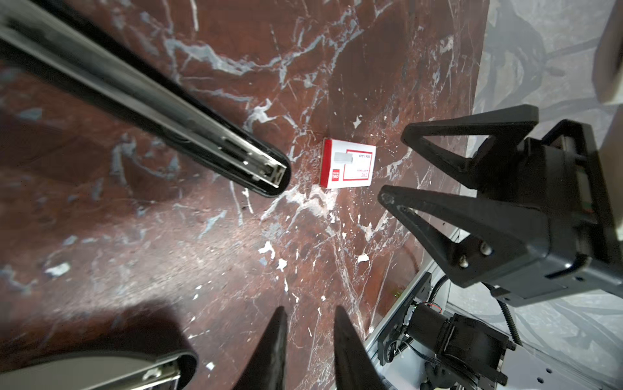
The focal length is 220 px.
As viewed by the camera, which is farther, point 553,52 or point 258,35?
point 553,52

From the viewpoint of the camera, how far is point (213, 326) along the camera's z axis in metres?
0.15

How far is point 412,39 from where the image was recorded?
0.816 ft

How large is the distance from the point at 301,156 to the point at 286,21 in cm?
8.5

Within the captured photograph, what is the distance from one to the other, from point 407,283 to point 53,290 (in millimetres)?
453

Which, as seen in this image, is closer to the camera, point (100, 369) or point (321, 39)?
point (100, 369)

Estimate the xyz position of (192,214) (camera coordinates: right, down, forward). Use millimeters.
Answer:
(-69, 11, 129)

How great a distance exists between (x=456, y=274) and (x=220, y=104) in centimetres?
17.8

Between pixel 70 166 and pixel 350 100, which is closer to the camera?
pixel 70 166

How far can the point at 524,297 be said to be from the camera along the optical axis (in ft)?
0.41

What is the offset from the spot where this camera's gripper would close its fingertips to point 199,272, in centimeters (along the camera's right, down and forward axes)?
(-7.0, -0.4, 4.6)

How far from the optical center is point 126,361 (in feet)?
0.34

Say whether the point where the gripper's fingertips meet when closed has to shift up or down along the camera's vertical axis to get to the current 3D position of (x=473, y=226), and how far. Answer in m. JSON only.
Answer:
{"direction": "up", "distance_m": 0.035}

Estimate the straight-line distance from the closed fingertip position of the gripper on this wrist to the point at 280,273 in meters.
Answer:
0.10

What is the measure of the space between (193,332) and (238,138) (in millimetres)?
126

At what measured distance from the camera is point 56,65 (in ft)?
0.23

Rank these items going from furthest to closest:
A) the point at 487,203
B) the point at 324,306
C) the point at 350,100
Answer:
the point at 324,306
the point at 350,100
the point at 487,203

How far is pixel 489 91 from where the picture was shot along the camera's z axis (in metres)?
0.48

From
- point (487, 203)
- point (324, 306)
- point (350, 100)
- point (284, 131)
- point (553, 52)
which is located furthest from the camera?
point (553, 52)

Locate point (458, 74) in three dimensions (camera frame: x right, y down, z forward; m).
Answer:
(0.250, -0.189, 0.367)

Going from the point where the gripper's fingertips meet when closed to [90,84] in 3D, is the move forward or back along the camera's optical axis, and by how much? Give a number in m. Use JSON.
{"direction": "back", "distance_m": 0.020}

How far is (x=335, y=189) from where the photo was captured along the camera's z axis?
0.701ft

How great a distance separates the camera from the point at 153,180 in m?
0.11

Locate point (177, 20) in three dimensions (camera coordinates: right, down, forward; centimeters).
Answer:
(-6.4, -7.9, 10.6)

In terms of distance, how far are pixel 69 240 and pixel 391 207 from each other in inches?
6.76

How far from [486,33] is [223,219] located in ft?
2.01

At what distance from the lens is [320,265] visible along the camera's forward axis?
0.22m
